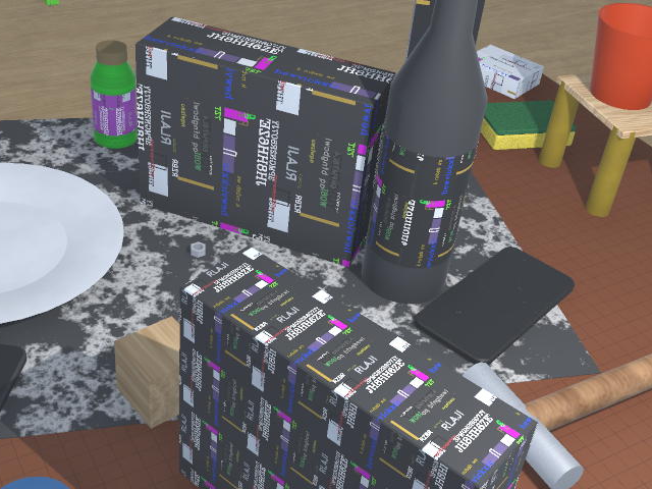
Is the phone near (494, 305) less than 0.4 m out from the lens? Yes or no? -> no
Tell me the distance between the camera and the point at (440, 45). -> roughly 0.666 m
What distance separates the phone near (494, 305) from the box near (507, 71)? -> roughly 0.432 m
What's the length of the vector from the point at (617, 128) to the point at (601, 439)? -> roughly 0.326 m
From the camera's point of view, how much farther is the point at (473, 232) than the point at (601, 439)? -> roughly 0.196 m
